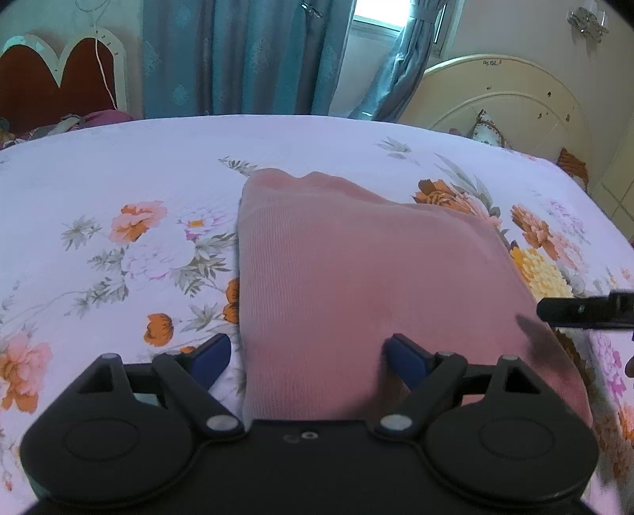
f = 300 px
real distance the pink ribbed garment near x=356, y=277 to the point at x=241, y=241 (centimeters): 8.5
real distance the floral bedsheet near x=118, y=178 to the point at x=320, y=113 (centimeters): 103.5
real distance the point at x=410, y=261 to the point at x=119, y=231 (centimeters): 24.8
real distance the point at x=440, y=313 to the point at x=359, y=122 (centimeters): 38.0
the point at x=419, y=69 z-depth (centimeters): 98.3
